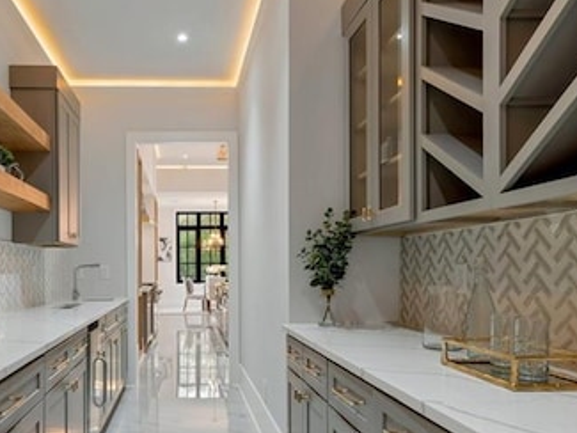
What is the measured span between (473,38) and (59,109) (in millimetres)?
2759

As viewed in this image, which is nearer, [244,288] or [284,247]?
[284,247]

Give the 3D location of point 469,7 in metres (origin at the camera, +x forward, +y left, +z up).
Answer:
(1.98, -0.57, 0.68)

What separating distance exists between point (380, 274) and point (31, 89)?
8.81 ft

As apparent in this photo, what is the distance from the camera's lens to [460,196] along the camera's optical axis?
2.07 metres

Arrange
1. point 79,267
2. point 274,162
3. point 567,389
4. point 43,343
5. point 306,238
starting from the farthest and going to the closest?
1. point 79,267
2. point 274,162
3. point 306,238
4. point 43,343
5. point 567,389

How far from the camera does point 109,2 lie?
3618mm

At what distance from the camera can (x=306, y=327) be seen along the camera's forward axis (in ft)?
8.65

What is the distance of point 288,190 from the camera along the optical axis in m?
2.89

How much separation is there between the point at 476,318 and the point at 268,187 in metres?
1.99

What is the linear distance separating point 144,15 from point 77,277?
2.42 m

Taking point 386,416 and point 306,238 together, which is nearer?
point 386,416

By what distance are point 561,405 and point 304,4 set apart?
7.95ft

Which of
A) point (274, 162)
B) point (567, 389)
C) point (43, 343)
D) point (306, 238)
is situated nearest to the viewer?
point (567, 389)

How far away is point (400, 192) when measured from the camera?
89.1 inches

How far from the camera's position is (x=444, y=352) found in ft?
5.66

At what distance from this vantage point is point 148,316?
718 centimetres

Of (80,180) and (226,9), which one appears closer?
(226,9)

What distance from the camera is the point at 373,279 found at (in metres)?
2.86

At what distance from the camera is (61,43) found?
4148 mm

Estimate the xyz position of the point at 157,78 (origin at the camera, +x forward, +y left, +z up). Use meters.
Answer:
(5.02, 1.30, 1.33)

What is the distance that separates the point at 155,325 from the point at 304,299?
7225 millimetres

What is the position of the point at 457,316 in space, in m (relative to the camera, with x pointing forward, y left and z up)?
(2.35, -0.68, -0.44)
